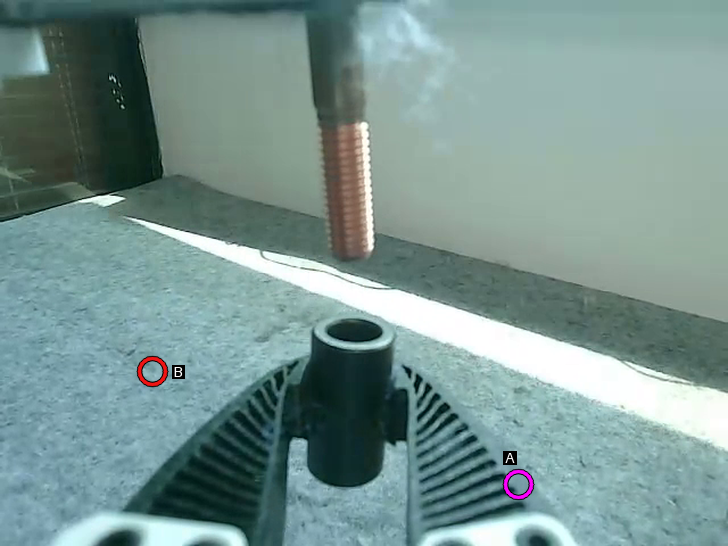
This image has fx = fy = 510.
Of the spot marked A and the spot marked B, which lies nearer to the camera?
The spot marked A
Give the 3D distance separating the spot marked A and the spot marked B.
325 mm
